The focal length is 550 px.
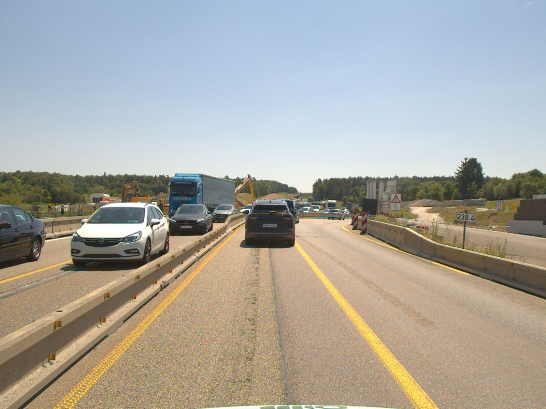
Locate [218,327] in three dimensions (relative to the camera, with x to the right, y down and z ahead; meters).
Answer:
(-0.67, 1.44, 6.76)

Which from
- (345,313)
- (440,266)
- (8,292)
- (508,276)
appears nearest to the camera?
(345,313)

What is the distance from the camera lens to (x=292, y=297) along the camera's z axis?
8.94 m

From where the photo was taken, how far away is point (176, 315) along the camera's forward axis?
296 inches

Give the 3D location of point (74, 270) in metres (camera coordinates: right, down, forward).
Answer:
(-4.45, 1.42, 12.37)

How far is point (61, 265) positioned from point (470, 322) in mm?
9949

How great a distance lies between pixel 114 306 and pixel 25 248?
8.20 metres

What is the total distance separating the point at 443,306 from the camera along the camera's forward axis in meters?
8.49

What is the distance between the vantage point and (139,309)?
7.67 metres

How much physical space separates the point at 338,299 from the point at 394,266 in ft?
18.9

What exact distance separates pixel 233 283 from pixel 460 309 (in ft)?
13.8

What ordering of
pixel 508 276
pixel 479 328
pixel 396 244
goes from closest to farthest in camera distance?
1. pixel 479 328
2. pixel 508 276
3. pixel 396 244

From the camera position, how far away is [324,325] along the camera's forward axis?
6961 millimetres

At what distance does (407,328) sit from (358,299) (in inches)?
74.0

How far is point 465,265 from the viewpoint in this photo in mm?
14010

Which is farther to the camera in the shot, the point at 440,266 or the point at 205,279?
the point at 440,266

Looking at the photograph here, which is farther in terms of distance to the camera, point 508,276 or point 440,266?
point 440,266

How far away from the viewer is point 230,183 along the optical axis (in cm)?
6096

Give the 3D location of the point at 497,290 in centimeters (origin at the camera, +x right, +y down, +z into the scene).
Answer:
(432, 157, 1060)

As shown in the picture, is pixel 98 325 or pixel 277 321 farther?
pixel 277 321

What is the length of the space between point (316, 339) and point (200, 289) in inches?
154

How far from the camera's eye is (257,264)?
1362 centimetres

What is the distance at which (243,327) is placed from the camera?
22.0 feet
